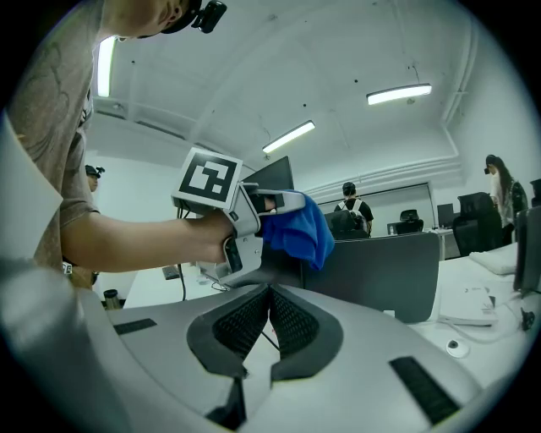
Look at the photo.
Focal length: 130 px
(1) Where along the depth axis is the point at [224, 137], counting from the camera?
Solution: ~271.3 cm
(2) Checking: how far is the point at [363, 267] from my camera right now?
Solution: ~28.5 cm
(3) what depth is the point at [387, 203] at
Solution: ~242.4 cm
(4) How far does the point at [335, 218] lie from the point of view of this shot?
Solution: ~102.4 cm
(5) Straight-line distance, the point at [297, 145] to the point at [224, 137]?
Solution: ~185.9 cm
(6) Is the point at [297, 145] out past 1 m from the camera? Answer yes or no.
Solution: yes
